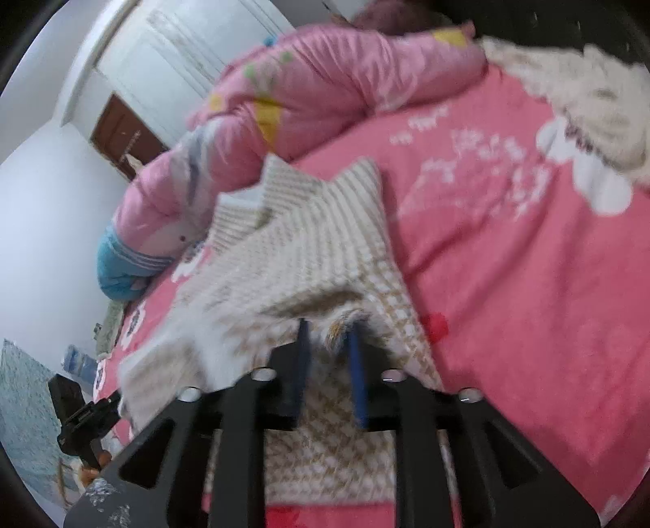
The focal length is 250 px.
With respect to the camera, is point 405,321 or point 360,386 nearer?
point 360,386

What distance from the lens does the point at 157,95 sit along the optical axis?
4.584ft

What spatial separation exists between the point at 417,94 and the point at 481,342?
398mm

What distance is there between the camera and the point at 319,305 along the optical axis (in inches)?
7.52

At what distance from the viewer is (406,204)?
239mm

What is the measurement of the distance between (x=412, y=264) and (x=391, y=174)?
0.466ft

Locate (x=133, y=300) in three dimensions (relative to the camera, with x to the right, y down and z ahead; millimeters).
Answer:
(-741, 108, 718)

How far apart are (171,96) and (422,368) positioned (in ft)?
8.351

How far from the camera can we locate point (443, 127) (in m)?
0.289

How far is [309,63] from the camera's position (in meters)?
0.353

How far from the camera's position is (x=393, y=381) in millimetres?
74

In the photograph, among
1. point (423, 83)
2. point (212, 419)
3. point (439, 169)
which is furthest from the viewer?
point (423, 83)

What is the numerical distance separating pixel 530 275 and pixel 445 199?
113 millimetres

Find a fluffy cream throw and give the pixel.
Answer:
(589,89)

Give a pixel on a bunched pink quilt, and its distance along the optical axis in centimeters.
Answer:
(325, 81), 39.7 centimeters

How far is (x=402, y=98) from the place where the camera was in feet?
1.164

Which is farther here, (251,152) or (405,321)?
(251,152)

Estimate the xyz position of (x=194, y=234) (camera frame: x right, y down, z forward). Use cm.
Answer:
(-40.1, -11.0, 65.2)

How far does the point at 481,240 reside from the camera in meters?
0.175
